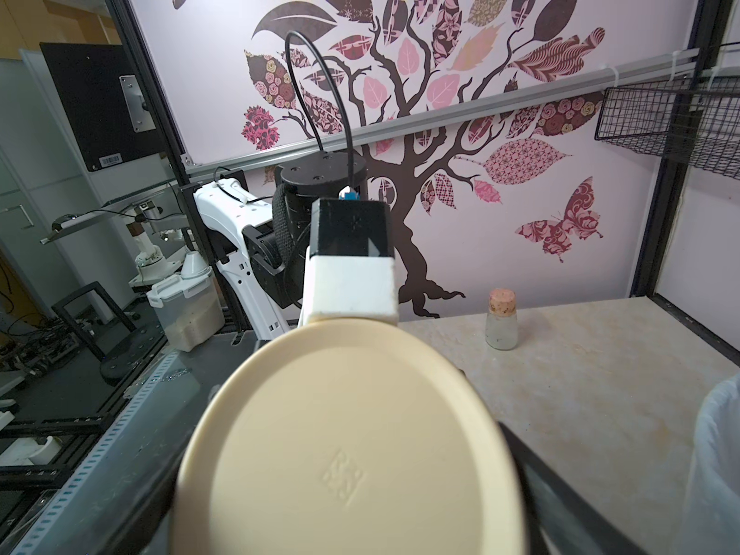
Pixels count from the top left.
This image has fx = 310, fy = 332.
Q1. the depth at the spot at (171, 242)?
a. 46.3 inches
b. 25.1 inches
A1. a

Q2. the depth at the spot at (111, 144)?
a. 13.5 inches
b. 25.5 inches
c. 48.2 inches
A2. b

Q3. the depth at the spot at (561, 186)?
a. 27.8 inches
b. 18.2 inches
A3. a

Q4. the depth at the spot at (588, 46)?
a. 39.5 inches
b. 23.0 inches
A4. b

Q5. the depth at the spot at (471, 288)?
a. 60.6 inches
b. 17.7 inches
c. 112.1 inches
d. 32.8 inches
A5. d

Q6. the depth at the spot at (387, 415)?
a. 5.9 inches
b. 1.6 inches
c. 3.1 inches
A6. c

